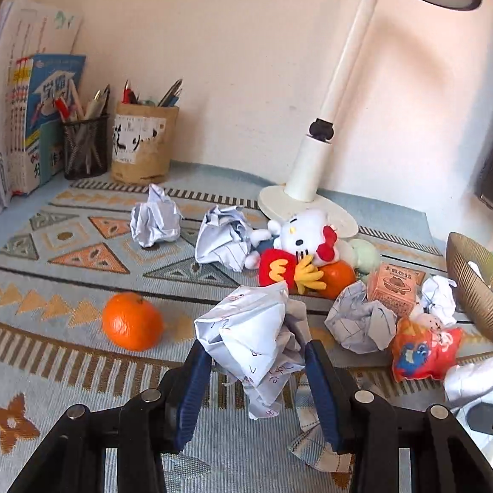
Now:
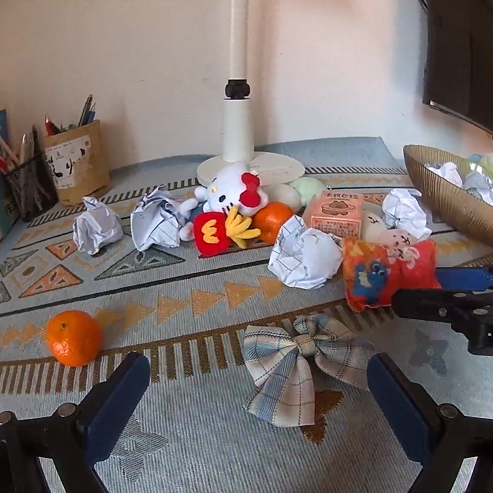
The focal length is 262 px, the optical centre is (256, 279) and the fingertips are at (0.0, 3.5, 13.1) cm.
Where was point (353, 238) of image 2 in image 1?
[406, 318]
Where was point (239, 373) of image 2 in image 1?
[286, 416]
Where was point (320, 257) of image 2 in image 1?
[381, 330]
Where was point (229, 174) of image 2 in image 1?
[311, 222]
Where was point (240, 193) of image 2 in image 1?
[319, 244]
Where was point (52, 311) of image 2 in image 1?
[89, 293]
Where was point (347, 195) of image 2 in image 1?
[403, 273]
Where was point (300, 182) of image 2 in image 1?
[359, 243]
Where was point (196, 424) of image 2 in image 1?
[241, 456]
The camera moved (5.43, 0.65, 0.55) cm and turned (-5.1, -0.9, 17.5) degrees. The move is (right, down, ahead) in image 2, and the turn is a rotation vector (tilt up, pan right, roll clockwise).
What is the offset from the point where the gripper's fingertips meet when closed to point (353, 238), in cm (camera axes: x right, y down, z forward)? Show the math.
Same point in image 1: (406, 318)
Lens distortion: too large to triangulate
Depth by eye: about 18.5 cm
Right of the camera: about 7.3 cm
Down from the camera: about -3.0 cm
Offset = (right, down, depth) - fingertips = (7.3, -3.0, 18.5) - (0.0, 3.5, 13.1) = (7.3, -6.5, 5.4) cm
Between the fingers? no
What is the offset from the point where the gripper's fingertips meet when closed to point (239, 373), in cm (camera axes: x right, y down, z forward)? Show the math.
Same point in image 1: (286, 416)
Lens distortion: too large to triangulate
Depth by eye: about 14.8 cm
Right of the camera: about -1.0 cm
Down from the camera: about 5.6 cm
Offset = (right, down, depth) - fingertips = (-1.0, 5.6, 14.8) - (0.0, 3.5, 13.1) = (-1.0, 2.1, 1.7) cm
Between the fingers? no
